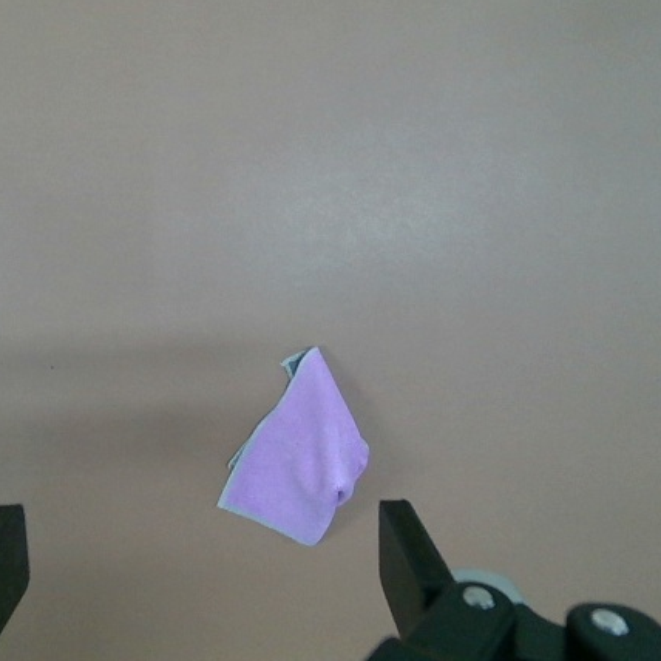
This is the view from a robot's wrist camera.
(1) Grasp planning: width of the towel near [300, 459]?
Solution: 11.5 cm
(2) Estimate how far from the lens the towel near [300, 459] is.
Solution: 60.3 cm
